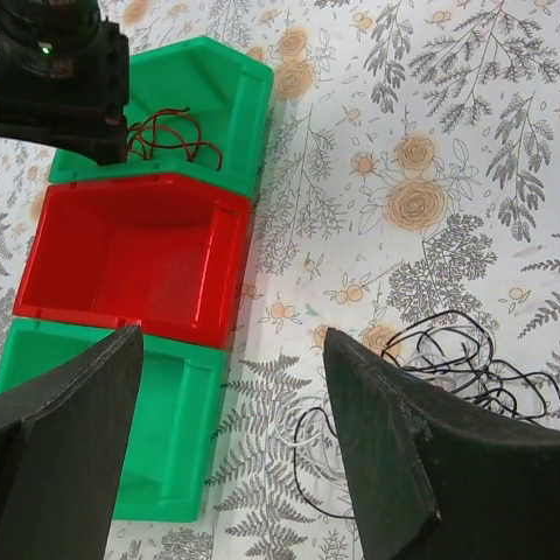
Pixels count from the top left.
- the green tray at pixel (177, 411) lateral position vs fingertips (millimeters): left 41
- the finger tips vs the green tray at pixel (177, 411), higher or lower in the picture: higher
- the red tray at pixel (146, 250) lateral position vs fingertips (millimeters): left 86
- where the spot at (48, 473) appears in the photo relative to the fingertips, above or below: below
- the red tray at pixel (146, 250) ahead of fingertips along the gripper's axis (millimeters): 221
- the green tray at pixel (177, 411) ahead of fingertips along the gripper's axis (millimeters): 56
